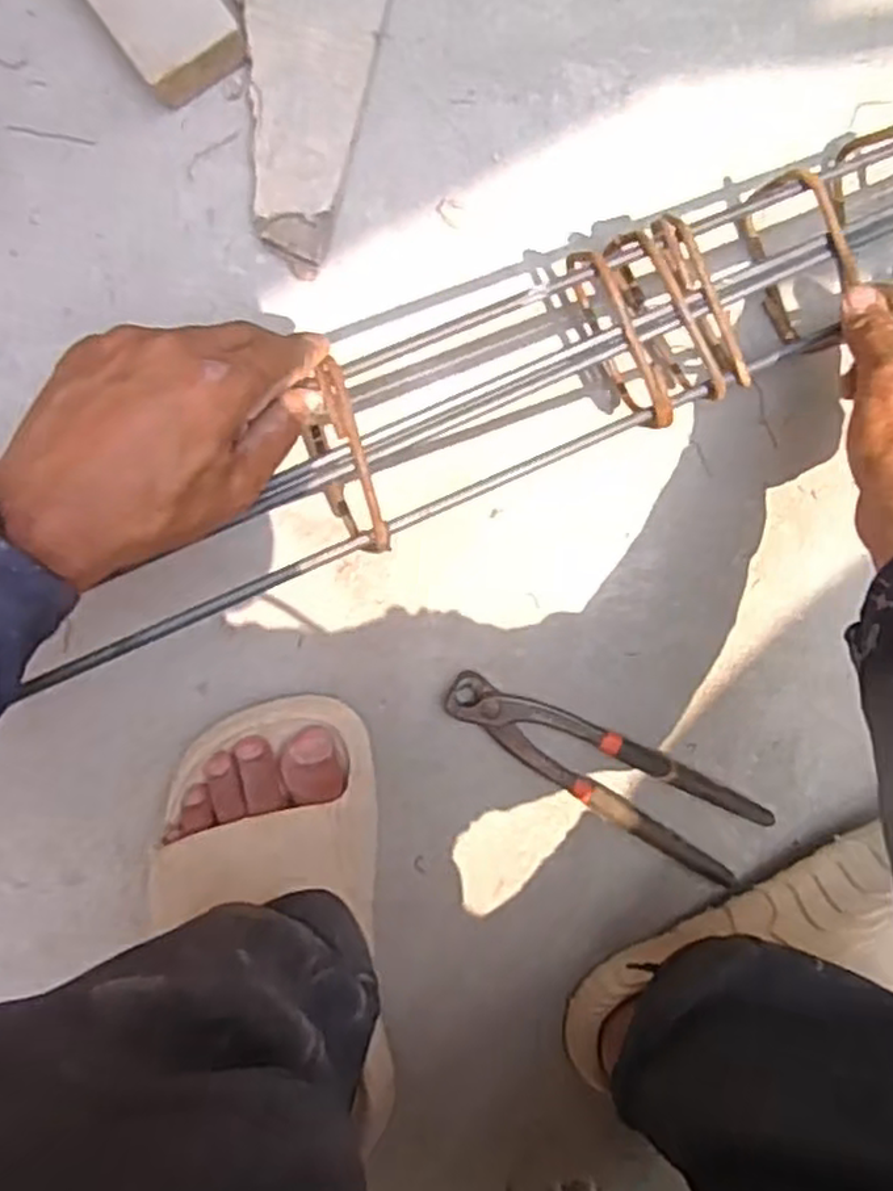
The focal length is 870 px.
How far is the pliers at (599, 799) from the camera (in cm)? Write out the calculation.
Edges: (473, 671), (760, 826)
Actual span across the view: about 20.6 cm
Span in pixels = sqrt((760 - 473)^2 + (826 - 671)^2) = 326 px
Depth = focal length * actual span / span in pixels = 870 * 20.6 / 326 = 55.0 cm
